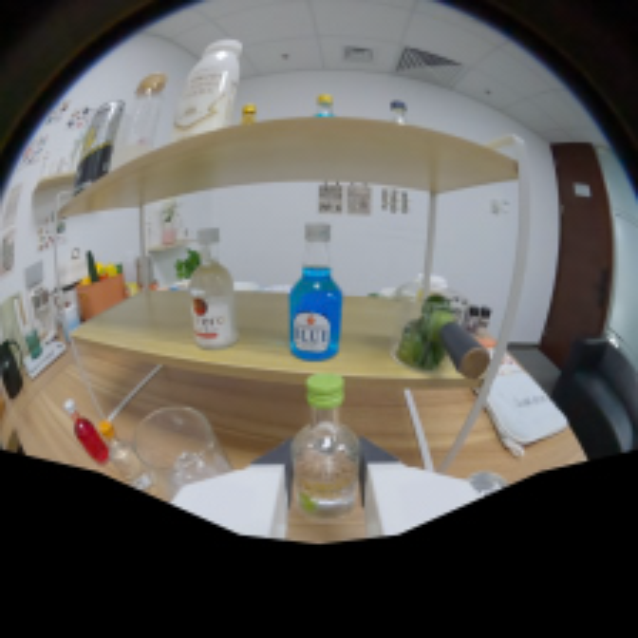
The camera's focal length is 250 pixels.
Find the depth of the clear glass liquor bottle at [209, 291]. 175 millimetres
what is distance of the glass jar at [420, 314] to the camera 167 millimetres
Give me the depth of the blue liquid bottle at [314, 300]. 169 millimetres
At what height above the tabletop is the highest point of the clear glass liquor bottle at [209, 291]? 252 millimetres
